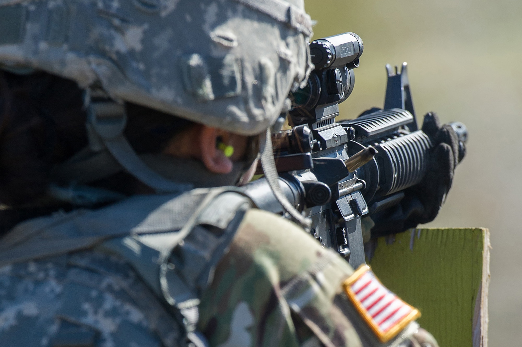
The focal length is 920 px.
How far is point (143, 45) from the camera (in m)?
0.57
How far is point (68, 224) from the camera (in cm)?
54.7
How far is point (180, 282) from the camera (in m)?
0.54
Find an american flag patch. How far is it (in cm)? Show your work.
Pixel: (378, 304)
Edges: (351, 275), (402, 329)
Size in pixels = sqrt((402 - 351)^2 + (329 - 275)^2) = 74 px
True size ≈ 4.6 cm
Distance = focal length * true size / size in pixels = 920 * 4.6 / 74 = 57.2 cm
